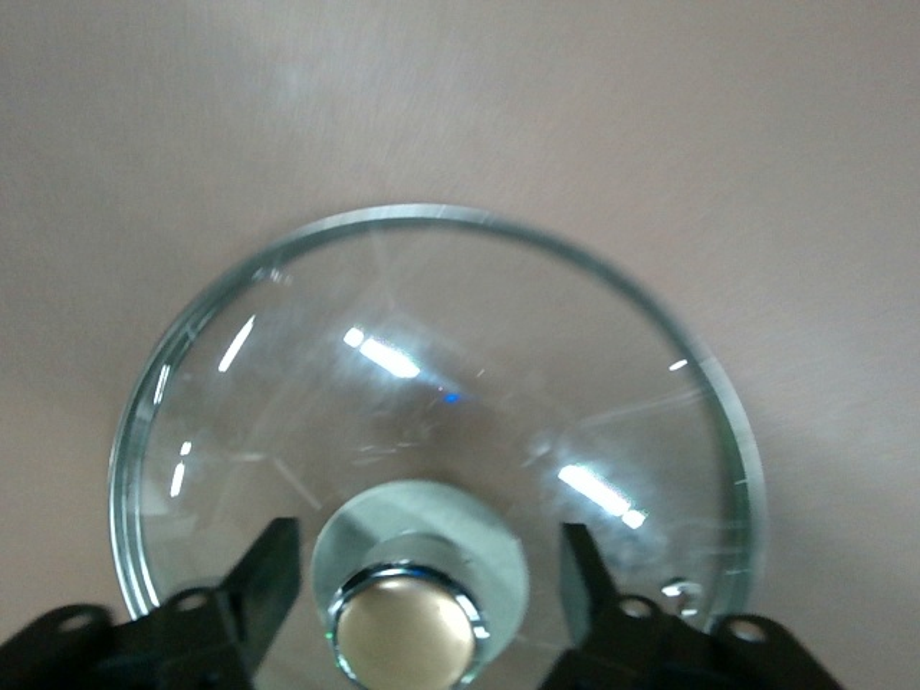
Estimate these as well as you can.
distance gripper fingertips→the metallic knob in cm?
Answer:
2.0
